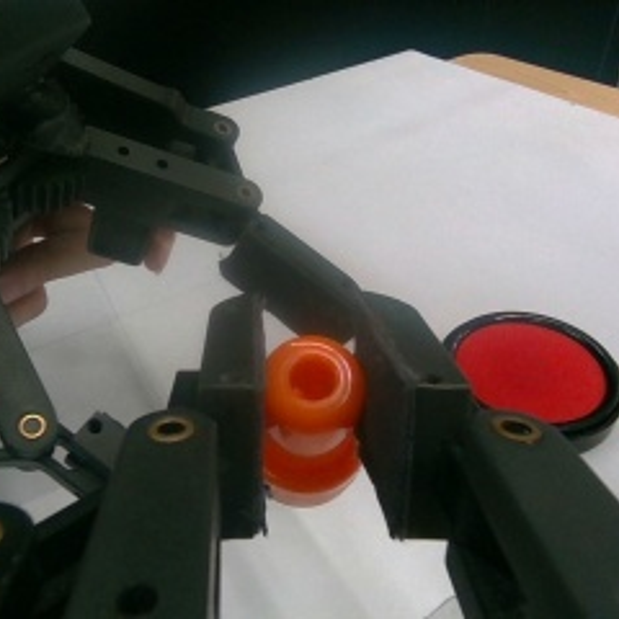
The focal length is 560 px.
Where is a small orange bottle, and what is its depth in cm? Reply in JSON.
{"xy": [315, 375], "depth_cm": 9.4}
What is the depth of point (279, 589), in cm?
18.1
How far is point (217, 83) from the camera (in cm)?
66.4
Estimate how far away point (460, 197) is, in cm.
35.0
